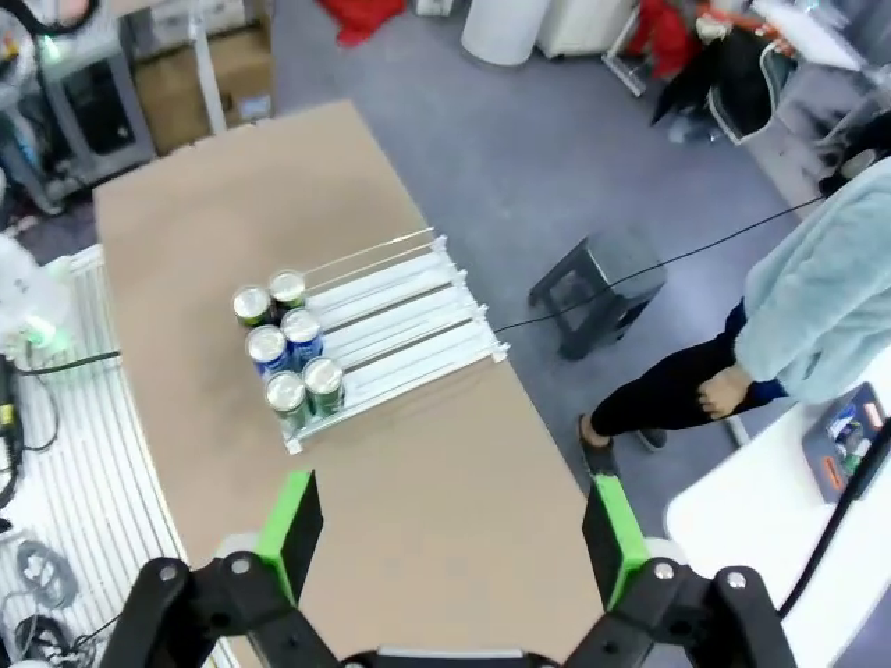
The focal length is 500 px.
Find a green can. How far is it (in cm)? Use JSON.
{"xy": [323, 375], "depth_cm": 63.1}
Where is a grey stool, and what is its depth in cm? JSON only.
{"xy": [607, 256], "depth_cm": 156.6}
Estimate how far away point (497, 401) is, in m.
0.805
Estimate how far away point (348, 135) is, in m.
0.976
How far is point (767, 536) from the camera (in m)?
0.788
